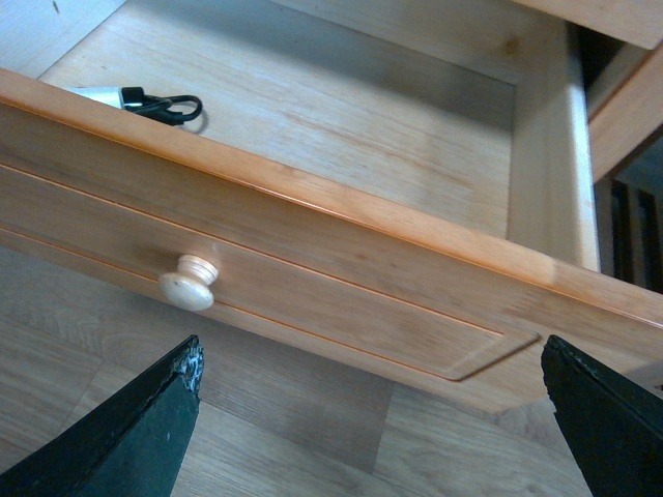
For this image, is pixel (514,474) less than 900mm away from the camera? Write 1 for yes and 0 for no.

1

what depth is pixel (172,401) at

approx. 82mm

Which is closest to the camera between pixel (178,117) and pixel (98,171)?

pixel (98,171)

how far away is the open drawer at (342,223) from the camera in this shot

approx. 135mm

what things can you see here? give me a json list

["open wooden drawer", "round pale knob", "black cable", "small white object", "wood-look floor", "two dark gripper fingers"]

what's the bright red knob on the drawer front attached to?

the knob is pale, not red; it's on the wooden drawer front

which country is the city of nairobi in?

Nairobi is in Kenya.

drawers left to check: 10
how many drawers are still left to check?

There are 10 drawers left to check.

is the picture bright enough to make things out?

Yes, it's lit well enough to see things clearly.

